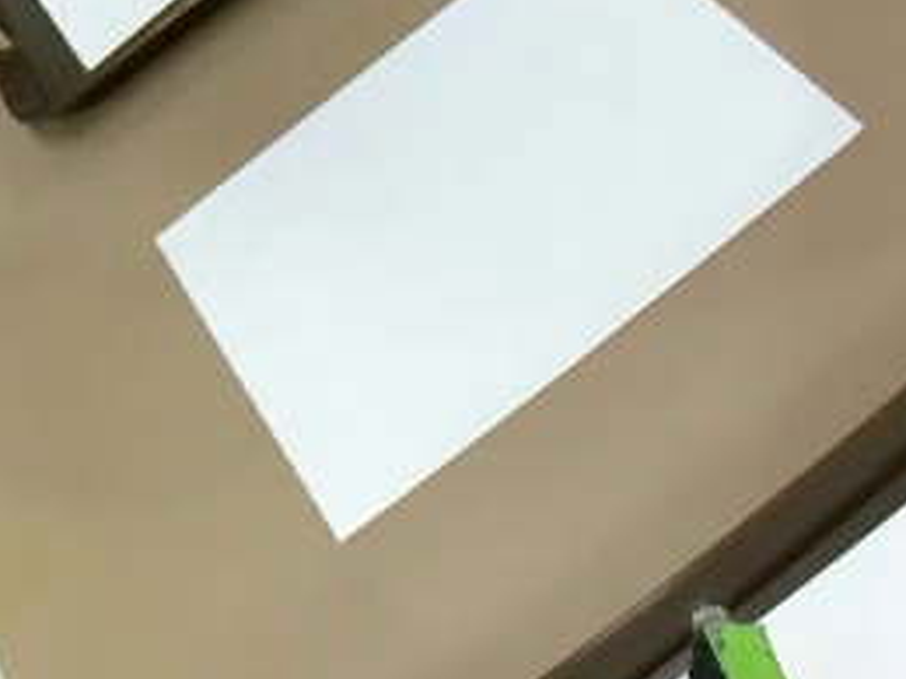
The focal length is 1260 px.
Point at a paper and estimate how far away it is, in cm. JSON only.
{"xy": [480, 208], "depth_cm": 59.0}
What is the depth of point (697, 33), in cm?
58.3
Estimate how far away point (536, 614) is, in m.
0.49
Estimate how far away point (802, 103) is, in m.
0.54
